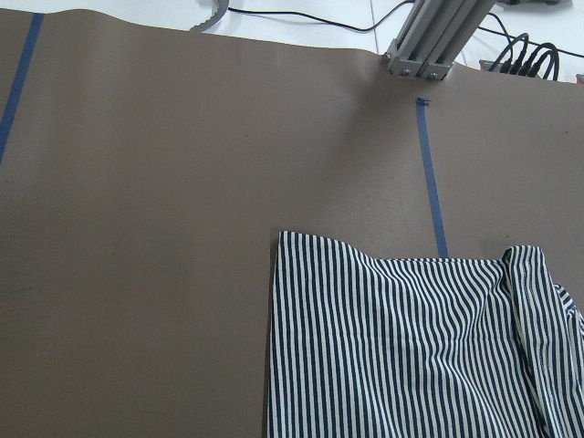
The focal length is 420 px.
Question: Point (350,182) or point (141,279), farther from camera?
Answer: Point (350,182)

